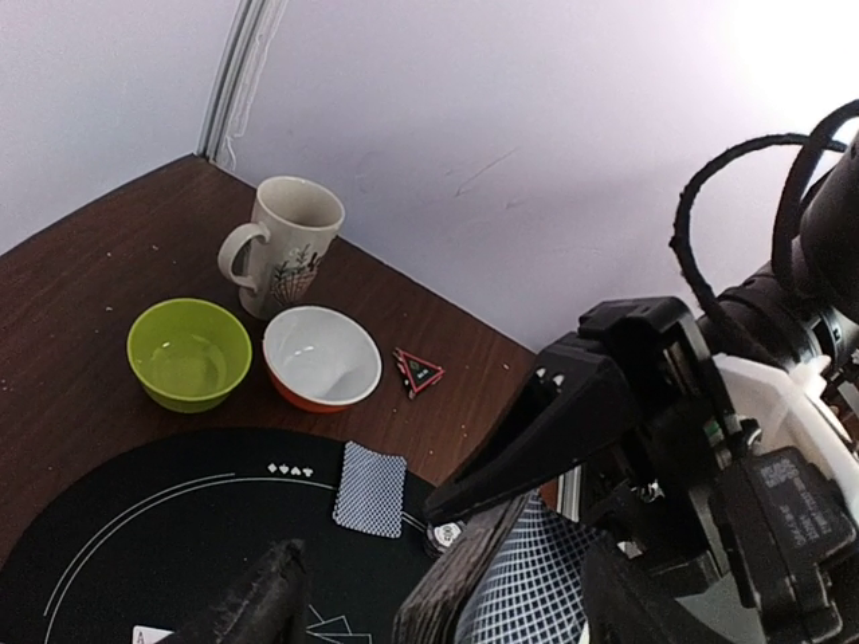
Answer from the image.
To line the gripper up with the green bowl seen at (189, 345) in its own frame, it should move 24.7 centimetres left and 8.4 centimetres down.
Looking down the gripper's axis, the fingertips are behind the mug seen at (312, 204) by 40.2 centimetres.
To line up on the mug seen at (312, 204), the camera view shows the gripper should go up.
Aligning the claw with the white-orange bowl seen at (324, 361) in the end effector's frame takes 12.8 centimetres left and 12.8 centimetres down.
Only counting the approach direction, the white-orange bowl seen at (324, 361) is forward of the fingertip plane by 33.5 centimetres.
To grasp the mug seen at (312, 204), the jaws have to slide left.
